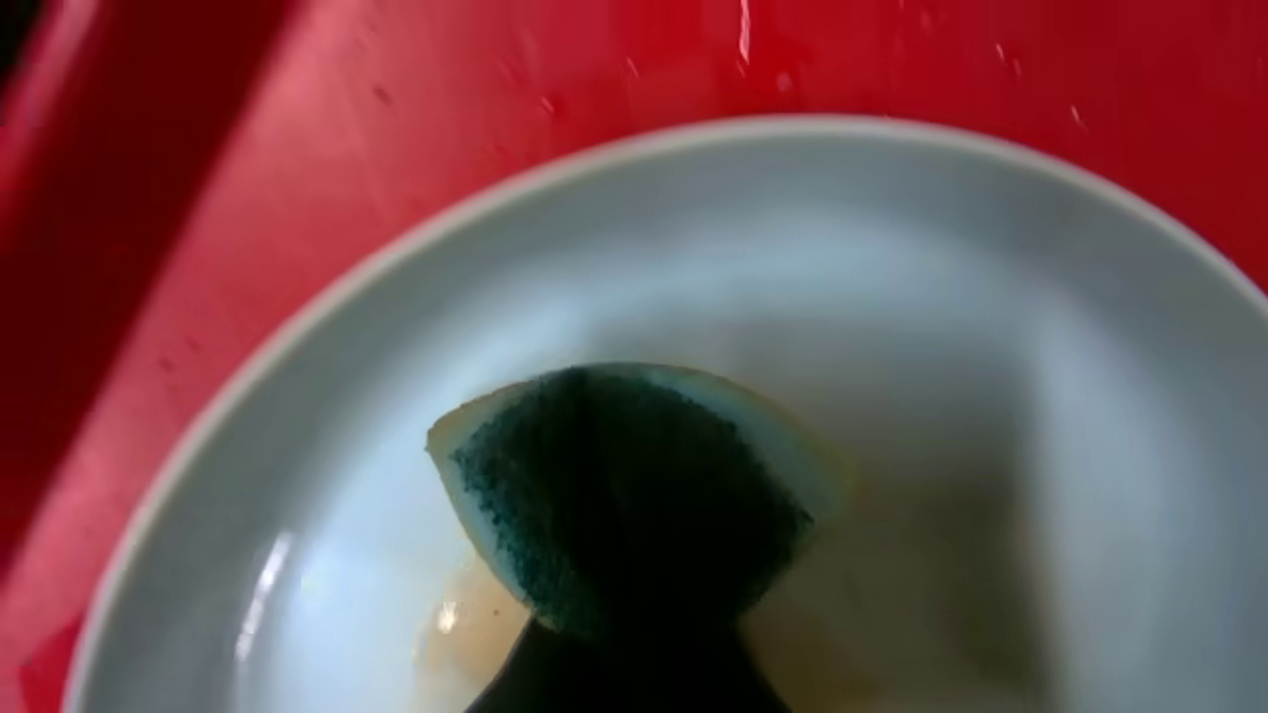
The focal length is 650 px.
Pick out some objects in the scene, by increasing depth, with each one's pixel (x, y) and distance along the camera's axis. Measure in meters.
red tray: [177, 179]; 0.083 m
white plate: [1051, 393]; 0.102 m

